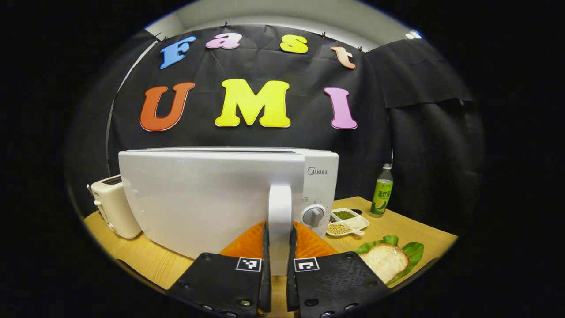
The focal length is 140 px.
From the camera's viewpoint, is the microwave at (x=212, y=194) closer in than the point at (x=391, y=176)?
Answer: yes
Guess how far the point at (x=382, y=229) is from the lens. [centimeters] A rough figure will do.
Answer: 28
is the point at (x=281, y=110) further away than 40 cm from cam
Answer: yes
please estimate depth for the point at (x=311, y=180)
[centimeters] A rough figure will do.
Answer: 18
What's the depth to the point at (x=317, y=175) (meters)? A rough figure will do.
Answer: 0.18
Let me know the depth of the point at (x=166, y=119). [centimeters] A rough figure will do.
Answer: 48
